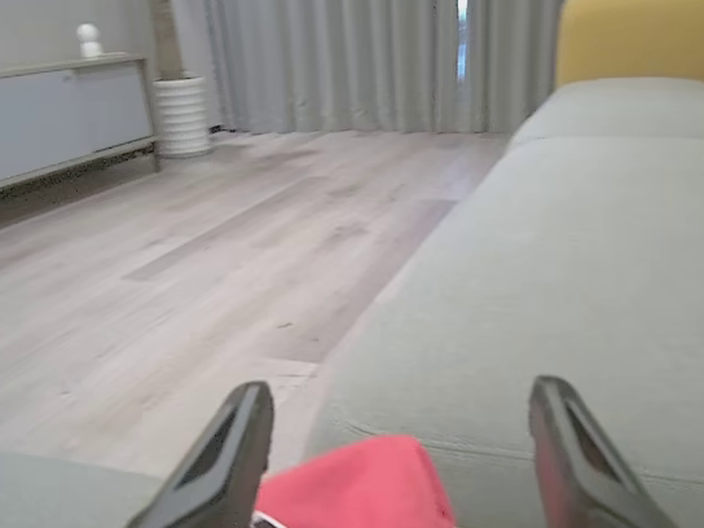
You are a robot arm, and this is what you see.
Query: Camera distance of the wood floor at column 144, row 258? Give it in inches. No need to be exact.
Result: Looks like 75 in.
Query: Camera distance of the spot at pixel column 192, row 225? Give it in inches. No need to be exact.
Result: Looks like 86 in.
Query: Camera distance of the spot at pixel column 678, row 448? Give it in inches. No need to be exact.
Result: Looks like 15 in.
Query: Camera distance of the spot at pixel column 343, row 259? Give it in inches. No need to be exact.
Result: Looks like 70 in.
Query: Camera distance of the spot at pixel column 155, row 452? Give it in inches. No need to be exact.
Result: Looks like 39 in.
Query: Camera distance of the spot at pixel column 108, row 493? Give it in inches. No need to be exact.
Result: Looks like 14 in.
